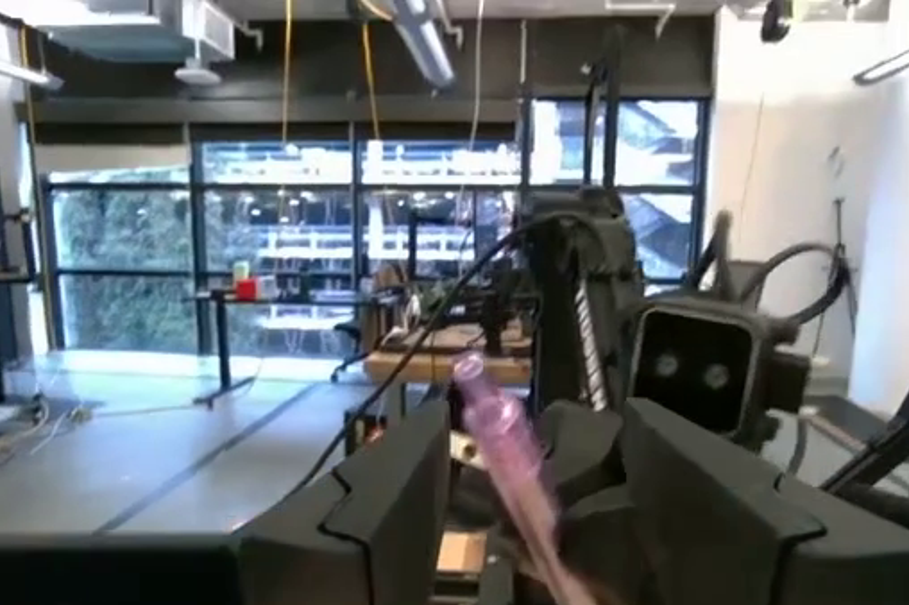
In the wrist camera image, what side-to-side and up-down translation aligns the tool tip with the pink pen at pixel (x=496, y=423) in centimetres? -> You point straight at the pink pen at pixel (x=496, y=423) after moving 0.8 cm to the left and 0.8 cm up.
